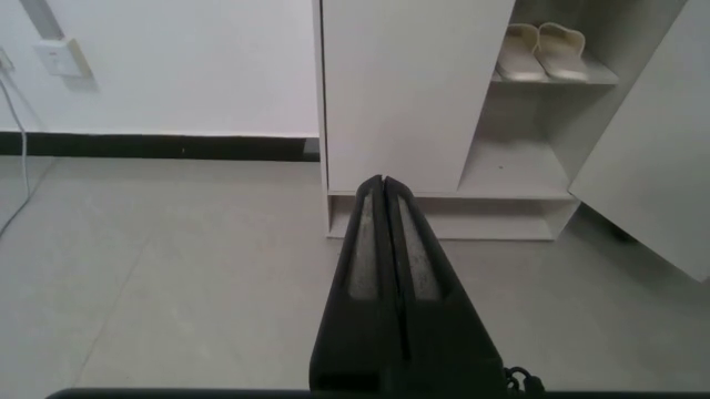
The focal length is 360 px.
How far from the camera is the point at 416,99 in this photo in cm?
55.9

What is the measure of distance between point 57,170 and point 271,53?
0.66 m

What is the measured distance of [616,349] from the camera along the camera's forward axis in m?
0.67

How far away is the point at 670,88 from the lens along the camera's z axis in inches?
20.79

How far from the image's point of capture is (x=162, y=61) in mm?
806

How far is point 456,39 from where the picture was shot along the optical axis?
0.50 meters

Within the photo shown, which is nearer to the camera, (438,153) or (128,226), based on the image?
(438,153)

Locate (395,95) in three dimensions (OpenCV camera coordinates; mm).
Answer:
(63, -163, 552)

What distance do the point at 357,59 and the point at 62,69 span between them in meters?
0.71

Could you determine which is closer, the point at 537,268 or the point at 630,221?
the point at 630,221

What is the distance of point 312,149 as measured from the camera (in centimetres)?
96.2

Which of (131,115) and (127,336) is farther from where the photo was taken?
(131,115)

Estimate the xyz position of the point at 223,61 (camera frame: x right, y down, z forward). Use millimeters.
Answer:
(-288, -314, 805)

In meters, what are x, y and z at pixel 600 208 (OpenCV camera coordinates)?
(0.460, 0.010, 0.675)

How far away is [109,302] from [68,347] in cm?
9.4

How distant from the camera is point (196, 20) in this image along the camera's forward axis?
74.5 centimetres

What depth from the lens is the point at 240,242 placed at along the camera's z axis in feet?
2.63

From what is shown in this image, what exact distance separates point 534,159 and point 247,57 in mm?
667

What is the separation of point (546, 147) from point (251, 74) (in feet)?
2.27

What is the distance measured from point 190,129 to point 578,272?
0.97 m

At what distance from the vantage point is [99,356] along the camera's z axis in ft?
2.10
